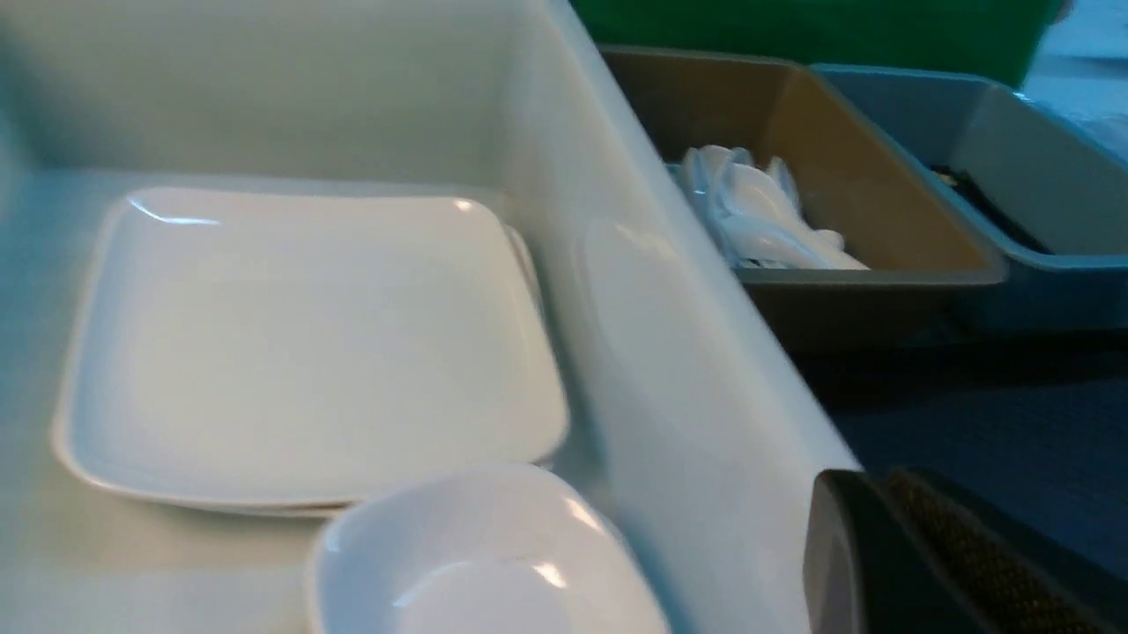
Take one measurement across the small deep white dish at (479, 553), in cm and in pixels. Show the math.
Physical size ≈ 13.2 cm
Edges: (314, 549), (624, 549)
Apparent size = 624 - 314 = 310 px
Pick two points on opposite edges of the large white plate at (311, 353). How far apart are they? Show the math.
Physical size ≈ 25.4 cm
Edges: (73, 343), (553, 360)
Apparent size = sqrt((553 - 73)^2 + (360 - 343)^2) = 480 px
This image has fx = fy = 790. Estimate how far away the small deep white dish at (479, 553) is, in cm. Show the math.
Distance = focal length * physical size / apparent size = 790 * 13.2 / 310 = 33.6 cm
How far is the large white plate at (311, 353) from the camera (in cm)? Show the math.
Distance = focal length * physical size / apparent size = 790 * 25.4 / 480 = 41.8 cm
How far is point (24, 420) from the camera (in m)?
0.409
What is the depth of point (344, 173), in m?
0.578
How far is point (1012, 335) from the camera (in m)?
0.559
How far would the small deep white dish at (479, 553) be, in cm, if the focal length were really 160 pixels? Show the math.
Distance = focal length * physical size / apparent size = 160 * 13.2 / 310 = 6.8 cm
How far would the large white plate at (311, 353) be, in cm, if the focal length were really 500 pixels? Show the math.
Distance = focal length * physical size / apparent size = 500 * 25.4 / 480 = 26.5 cm
